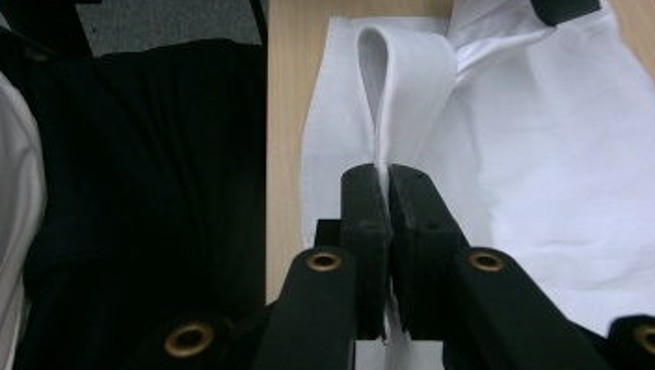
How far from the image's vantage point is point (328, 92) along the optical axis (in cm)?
24.8

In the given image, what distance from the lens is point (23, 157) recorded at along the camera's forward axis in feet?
0.843

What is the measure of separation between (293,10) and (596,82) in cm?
20.9

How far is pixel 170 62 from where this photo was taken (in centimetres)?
34.1

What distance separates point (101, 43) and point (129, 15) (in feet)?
0.388

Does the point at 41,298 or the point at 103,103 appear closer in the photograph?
the point at 41,298

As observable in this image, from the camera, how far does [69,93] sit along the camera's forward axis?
30.8 centimetres

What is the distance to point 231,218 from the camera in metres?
0.298

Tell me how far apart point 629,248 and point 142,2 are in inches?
51.14

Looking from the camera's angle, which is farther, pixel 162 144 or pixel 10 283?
pixel 162 144

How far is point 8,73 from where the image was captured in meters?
0.294

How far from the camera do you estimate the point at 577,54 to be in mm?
260

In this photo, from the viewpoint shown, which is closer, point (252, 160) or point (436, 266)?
point (436, 266)

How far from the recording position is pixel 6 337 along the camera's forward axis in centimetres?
23.4

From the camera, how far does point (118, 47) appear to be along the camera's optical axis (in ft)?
3.556

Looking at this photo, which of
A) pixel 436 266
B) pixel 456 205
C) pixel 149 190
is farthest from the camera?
pixel 149 190

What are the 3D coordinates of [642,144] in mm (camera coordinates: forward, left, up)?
(236, -192, 25)

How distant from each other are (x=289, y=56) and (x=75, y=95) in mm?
172

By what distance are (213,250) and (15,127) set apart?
0.145m

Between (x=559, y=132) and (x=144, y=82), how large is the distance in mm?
305

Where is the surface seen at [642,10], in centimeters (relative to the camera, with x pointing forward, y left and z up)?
(29.0, -23.9, 13.3)

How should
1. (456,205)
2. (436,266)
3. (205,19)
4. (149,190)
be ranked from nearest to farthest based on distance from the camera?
(436,266) → (456,205) → (149,190) → (205,19)

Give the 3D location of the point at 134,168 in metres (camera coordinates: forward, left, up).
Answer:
(0.292, 0.136, 0.012)
